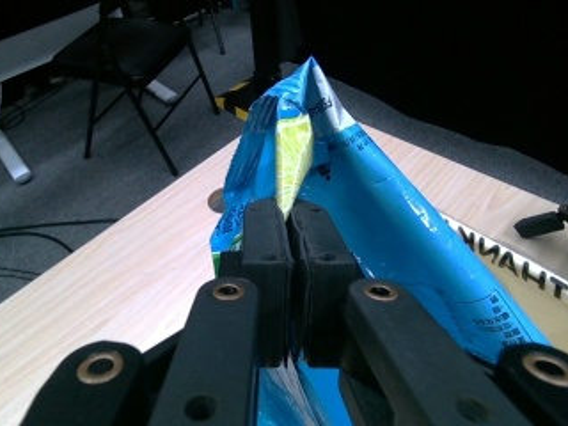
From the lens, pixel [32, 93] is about 199 centimeters away.
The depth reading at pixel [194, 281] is 43 centimeters.
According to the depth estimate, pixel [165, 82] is 200 centimeters from the camera.
